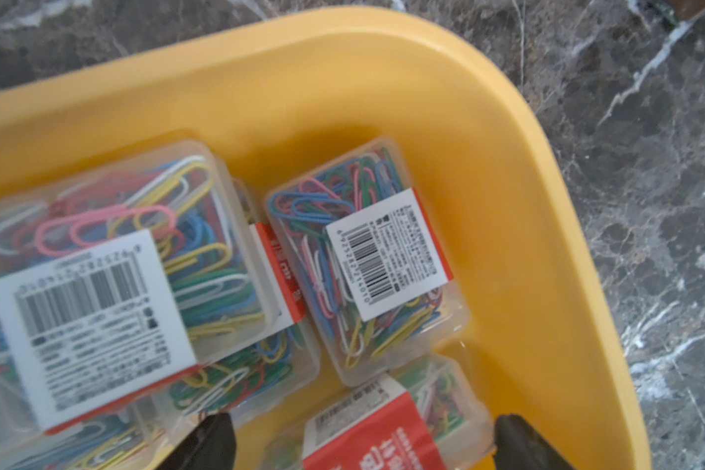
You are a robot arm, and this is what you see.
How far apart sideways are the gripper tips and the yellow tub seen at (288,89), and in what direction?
Maybe 19 millimeters to the left.
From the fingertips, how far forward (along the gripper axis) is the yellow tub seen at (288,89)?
Around 31 millimeters forward.
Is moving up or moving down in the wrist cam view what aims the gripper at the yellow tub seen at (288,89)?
Looks like up.
